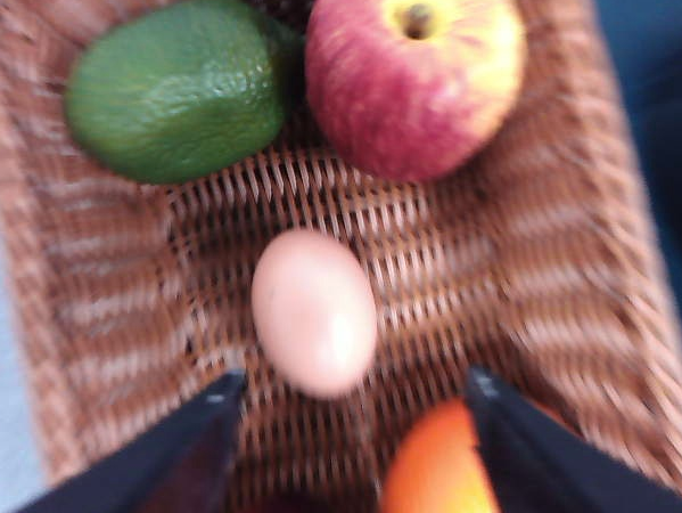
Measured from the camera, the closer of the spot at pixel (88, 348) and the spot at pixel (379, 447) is the spot at pixel (88, 348).
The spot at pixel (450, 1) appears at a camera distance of 150 millimeters.
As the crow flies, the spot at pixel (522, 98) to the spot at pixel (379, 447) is 145 millimeters.
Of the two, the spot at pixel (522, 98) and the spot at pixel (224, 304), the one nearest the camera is the spot at pixel (522, 98).
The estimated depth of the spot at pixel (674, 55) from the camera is 221 millimeters.
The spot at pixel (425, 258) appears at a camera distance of 213 millimeters.
